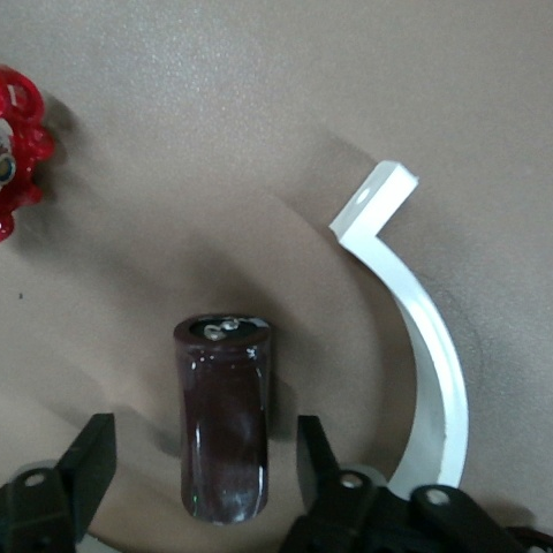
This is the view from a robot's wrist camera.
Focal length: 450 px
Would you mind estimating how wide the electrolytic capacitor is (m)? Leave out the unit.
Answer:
0.026
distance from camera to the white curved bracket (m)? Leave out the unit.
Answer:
0.136
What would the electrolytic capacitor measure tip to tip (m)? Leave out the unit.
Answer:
0.064
